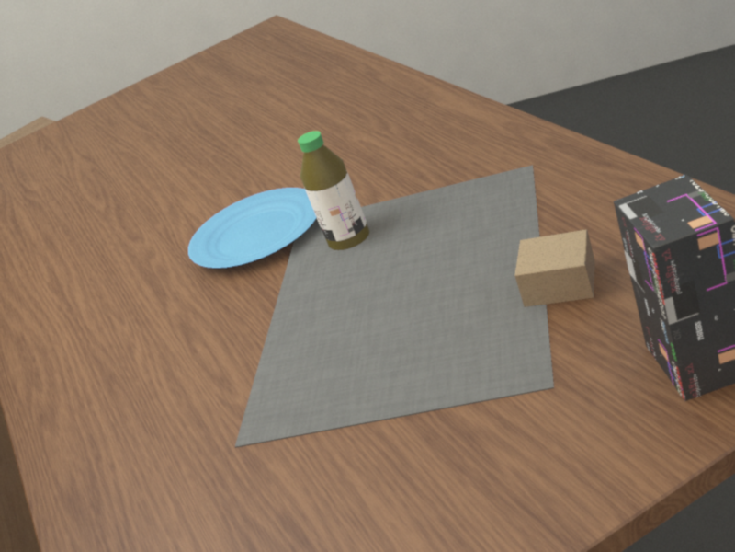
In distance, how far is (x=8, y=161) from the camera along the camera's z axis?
2.063 metres

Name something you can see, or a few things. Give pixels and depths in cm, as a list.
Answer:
- plate (252, 228): 142.3 cm
- box (683, 281): 81.2 cm

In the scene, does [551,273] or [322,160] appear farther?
[322,160]

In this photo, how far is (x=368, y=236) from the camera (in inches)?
51.24

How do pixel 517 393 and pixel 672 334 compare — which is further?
pixel 517 393

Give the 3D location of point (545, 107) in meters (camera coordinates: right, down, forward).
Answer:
(0.645, -0.611, 3.607)

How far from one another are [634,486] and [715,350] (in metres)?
0.139

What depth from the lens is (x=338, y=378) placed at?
106.7cm

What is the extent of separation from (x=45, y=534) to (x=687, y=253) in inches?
26.93

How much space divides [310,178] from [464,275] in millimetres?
237

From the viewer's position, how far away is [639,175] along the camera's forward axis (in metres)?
1.213

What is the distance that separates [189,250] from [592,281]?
60.5 cm

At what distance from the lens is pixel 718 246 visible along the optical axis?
2.625 feet

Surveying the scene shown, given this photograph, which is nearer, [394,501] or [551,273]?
[394,501]

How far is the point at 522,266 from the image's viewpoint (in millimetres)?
1051

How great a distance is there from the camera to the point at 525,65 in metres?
3.644

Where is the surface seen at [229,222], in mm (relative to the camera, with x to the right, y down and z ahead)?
(-202, -79, 1455)

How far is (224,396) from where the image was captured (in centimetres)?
111.1
